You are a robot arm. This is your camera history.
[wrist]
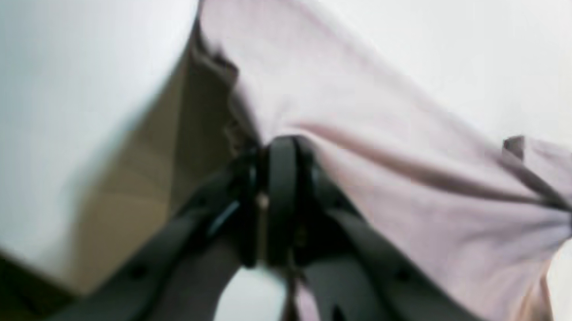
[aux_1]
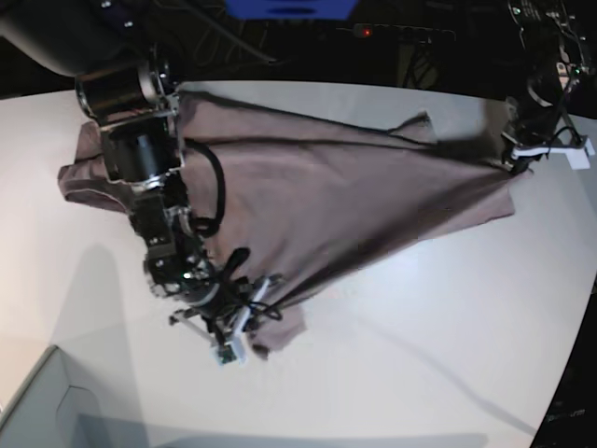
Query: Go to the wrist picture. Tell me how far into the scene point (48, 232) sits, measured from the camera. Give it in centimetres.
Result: 13.2 centimeters
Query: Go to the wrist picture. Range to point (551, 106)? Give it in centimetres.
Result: 44.7 centimeters
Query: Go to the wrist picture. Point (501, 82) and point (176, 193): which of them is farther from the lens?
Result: point (501, 82)
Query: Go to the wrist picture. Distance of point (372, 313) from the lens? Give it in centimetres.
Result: 6.1 centimeters
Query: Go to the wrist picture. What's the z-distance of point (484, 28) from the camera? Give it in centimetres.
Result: 34.3 centimeters
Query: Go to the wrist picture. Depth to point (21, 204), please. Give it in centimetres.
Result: 12.7 centimeters
